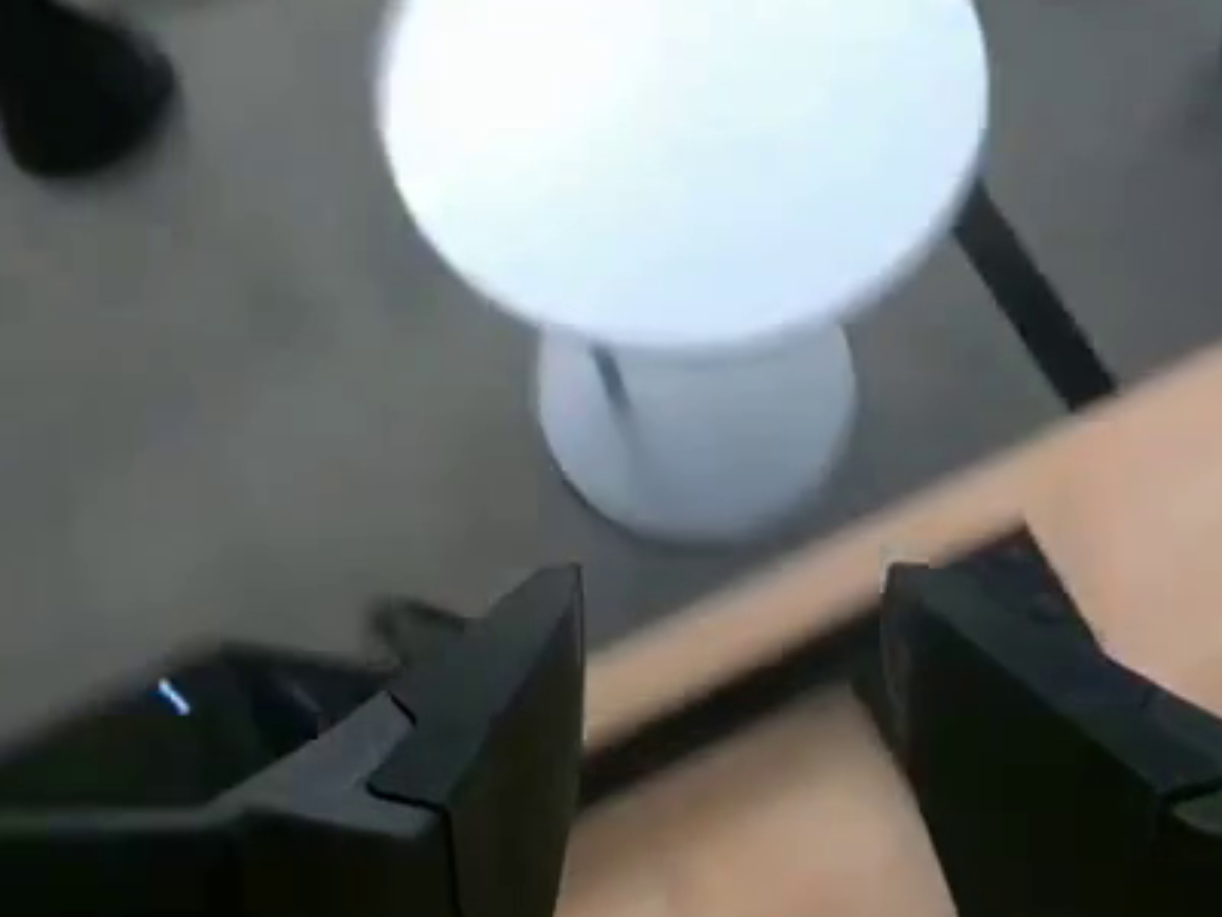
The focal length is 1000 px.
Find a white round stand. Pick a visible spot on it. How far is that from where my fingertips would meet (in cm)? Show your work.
Where the fingertips would meet: at (737, 607), depth ~ 10.9 cm
White round stand: at (691, 438), depth ~ 115.0 cm
Ahead = object depth - fingertip depth = 115.0 - 10.9 = 104.1 cm
Right of the fingertips ~ 4.8 cm
Down from the fingertips ~ -1.8 cm
Total distance = sqrt(ahead**2 + right**2 + down**2) = sqrt(104.1**2 + 4.8**2 + (-1.8)**2) = 104.2 cm
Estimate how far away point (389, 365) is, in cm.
131.6
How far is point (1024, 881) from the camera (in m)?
0.074
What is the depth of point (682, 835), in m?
0.344
